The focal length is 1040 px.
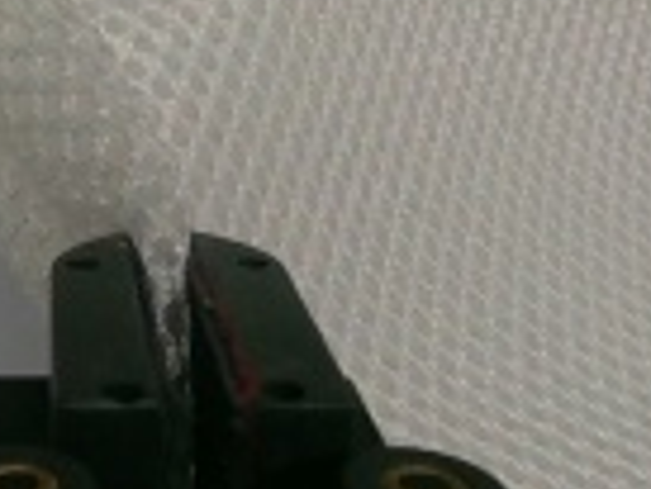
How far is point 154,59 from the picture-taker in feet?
0.559

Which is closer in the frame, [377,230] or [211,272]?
[211,272]

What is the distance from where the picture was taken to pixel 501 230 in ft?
0.633

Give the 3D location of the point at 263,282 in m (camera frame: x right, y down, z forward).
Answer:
(-0.006, 0.004, 0.104)

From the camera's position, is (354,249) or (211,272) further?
(354,249)

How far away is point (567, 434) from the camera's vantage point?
180 millimetres

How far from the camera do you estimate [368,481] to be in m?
0.077

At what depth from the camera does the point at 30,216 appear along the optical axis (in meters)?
0.140

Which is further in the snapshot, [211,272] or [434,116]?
[434,116]

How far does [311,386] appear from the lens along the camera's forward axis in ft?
0.276

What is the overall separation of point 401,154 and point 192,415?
0.103 meters

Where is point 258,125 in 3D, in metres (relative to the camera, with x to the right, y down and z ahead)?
(-0.012, -0.020, 0.178)

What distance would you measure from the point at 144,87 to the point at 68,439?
10.0cm

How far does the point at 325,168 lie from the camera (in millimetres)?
182

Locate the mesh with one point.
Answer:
(482, 54)

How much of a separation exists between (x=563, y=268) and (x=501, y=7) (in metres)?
0.054

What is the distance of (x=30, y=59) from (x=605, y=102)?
4.64 inches

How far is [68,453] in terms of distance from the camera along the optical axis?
0.077 m
